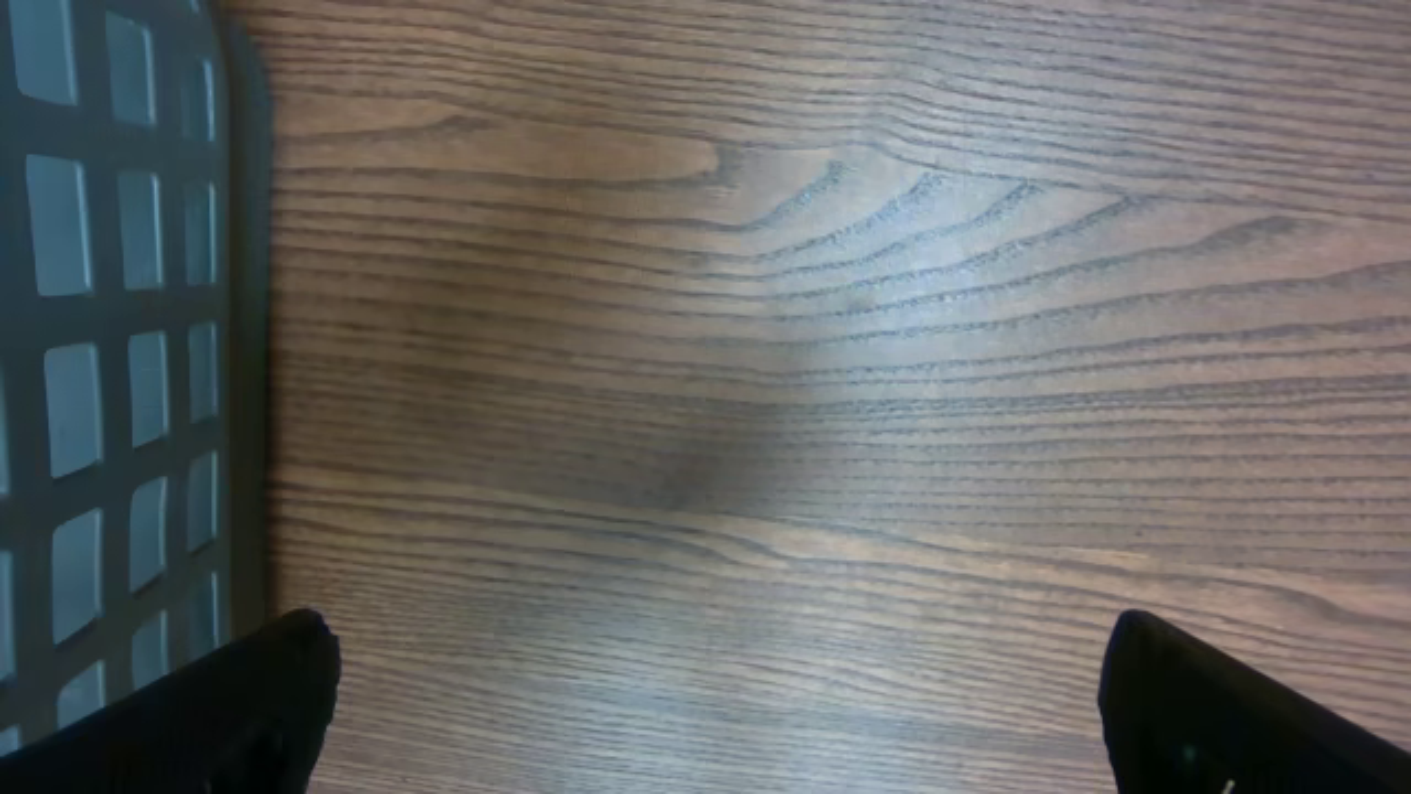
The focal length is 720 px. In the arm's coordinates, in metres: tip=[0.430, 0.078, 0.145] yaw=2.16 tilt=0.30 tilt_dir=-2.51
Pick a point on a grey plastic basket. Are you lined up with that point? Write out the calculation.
Grey plastic basket: at (128, 76)
Spot straight below the gripper: (711, 426)
Error right in the picture: about -0.127 m
Error up in the picture: about 0.091 m
Picture right, in the arm's axes = (cos(yaw), sin(yaw)) = (cos(2.16), sin(2.16)) = (-0.556, 0.831)
Picture up, in the arm's axes = (-sin(yaw), cos(yaw)) = (-0.831, -0.556)
Move = error right * picture right + error up * picture up = -0.127 * (-0.556, 0.831) + 0.091 * (-0.831, -0.556) = (-0.005, -0.156) m
Goal = tip + move = (0.430, 0.078) + (-0.005, -0.156) = (0.425, -0.078) m
Distance to move = sqrt((-0.005)^2 + (-0.156)^2) = 0.156 m
Lined up (within 0.02 m)? 0.156 >= 0.02, so no
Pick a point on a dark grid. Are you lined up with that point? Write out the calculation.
Dark grid: at (76, 133)
Spot straight below the gripper: (711, 426)
Error right in the picture: about -0.125 m
Error up in the picture: about 0.076 m
Picture right, in the arm's axes = (cos(yaw), sin(yaw)) = (cos(2.16), sin(2.16)) = (-0.556, 0.831)
Picture up, in the arm's axes = (-sin(yaw), cos(yaw)) = (-0.831, -0.556)
Move = error right * picture right + error up * picture up = -0.125 * (-0.556, 0.831) + 0.076 * (-0.831, -0.556) = (0.006, -0.146) m
Goal = tip + move = (0.430, 0.078) + (0.006, -0.146) = (0.436, -0.068) m
Distance to move = sqrt(0.006^2 + (-0.146)^2) = 0.146 m
Lined up (within 0.02 m)? 0.146 >= 0.02, so no
